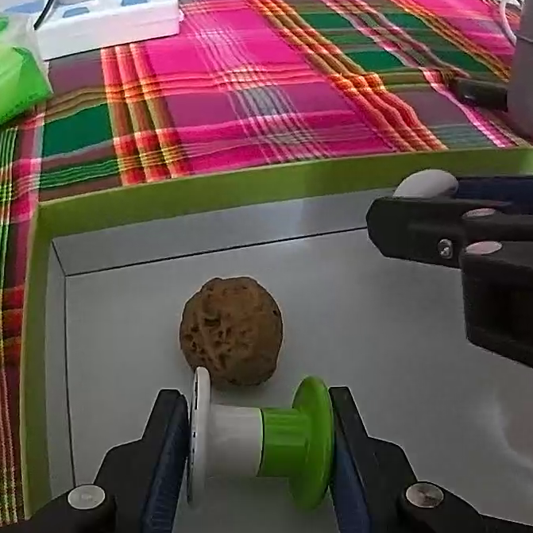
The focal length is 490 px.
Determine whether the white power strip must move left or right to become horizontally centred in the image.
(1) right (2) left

1

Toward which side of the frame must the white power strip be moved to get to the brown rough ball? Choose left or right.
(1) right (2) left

1

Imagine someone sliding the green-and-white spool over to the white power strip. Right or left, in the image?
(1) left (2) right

1

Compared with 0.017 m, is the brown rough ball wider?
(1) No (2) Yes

2

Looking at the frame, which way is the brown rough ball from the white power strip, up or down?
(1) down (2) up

1

